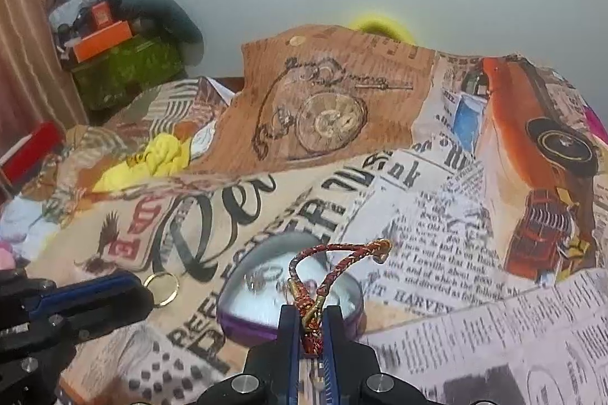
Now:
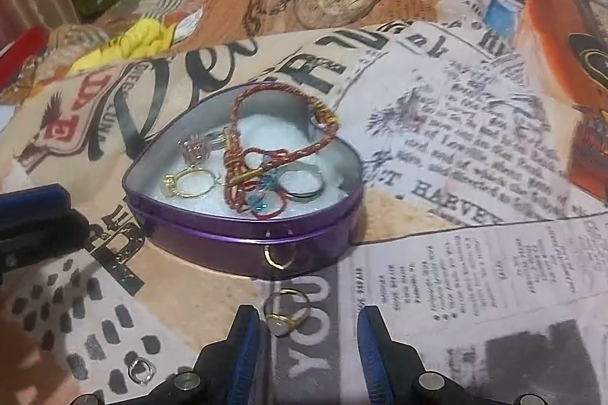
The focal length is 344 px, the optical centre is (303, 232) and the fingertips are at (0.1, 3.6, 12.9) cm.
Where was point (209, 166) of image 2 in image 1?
[267, 292]
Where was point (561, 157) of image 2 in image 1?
[501, 254]
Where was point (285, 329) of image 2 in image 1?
[323, 386]
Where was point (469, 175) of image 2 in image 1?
[431, 281]
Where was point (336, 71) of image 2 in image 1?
[339, 213]
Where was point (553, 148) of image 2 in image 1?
[494, 250]
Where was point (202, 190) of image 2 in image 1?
[265, 308]
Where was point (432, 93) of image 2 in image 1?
[406, 222]
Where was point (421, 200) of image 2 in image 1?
[400, 303]
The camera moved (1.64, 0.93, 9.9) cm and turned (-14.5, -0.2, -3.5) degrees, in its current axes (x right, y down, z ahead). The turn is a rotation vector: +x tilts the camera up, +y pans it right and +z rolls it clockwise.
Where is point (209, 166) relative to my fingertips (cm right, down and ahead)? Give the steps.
In image 1: (267, 292)
Lens distortion: small
With the camera's turn undone = (267, 292) rotated by (14.5, 0.2, 3.5) degrees = (268, 202)
Disparity in x = 268 − 209 = 59 px
Pixels from centre = 268 − 303 = -35 px
Depth = (focal length × move right − pixels from centre × move ahead) ÷ disparity = (344 × 1.64 − (-35) × 9.9) ÷ 59 = (564.16 − (-346.5)) ÷ 59 = 910.66 ÷ 59 = 15.4 cm
Right of the camera ≈ -4.4 cm
Down from the camera ≈ -3.1 cm
Offset = (right, down, depth) − fingertips = (-4.4, -3.1, 15.4) − (0.1, 3.6, 12.9) = (-4.5, -6.7, 2.5) cm
Between the fingers? no
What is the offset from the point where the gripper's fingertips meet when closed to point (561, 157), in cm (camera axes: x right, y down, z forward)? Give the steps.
In image 1: (501, 254)
Lens distortion: too large to triangulate
Depth ≈ 16.3 cm
Right of the camera ≈ 15.8 cm
Down from the camera ≈ -4.6 cm
Offset = (right, down, depth) − fingertips = (15.8, -4.6, 16.3) − (0.1, 3.6, 12.9) = (15.7, -8.2, 3.4) cm
Between the fingers? no
